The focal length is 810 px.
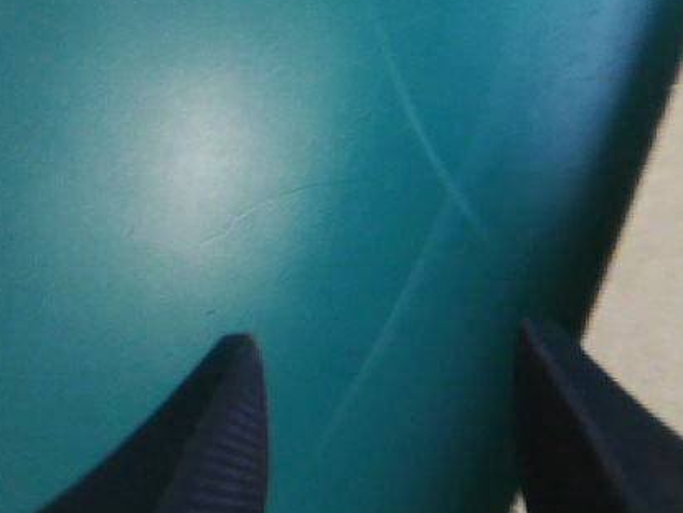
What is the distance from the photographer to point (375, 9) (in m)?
0.257

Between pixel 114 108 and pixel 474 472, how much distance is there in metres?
0.172

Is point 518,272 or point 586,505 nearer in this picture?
point 586,505

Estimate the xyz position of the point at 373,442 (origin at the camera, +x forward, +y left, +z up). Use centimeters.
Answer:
(28.5, -1.1, -6.3)

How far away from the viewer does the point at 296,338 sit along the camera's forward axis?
0.926ft

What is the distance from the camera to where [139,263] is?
285 millimetres

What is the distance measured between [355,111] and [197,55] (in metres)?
0.056

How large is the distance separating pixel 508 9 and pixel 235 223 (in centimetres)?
11.4

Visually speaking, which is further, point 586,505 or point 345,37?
point 345,37

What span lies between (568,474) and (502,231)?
0.176 m

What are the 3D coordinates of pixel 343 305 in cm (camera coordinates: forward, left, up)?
(27.7, -0.1, -1.6)

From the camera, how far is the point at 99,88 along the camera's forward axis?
10.84 inches

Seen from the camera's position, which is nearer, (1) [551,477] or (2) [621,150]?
(1) [551,477]

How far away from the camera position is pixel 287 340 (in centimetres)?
28.3

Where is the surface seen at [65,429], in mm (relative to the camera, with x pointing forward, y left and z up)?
(299, 96, -60)

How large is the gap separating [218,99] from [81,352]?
0.329 feet

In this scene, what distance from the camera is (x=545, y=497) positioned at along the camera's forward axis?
105mm

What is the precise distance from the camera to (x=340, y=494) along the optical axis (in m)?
0.290

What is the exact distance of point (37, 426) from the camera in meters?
0.300

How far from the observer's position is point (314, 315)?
280 millimetres

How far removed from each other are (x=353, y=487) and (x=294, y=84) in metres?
0.138
